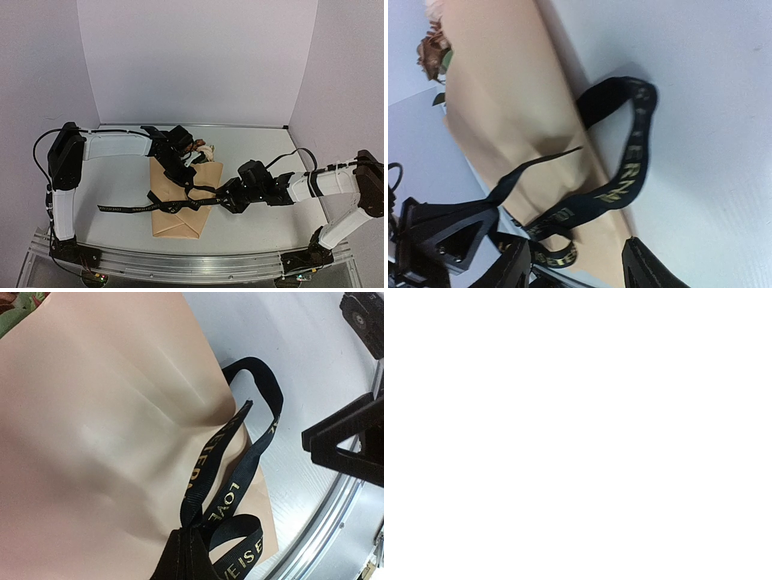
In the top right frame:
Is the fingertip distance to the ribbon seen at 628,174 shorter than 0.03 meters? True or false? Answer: false
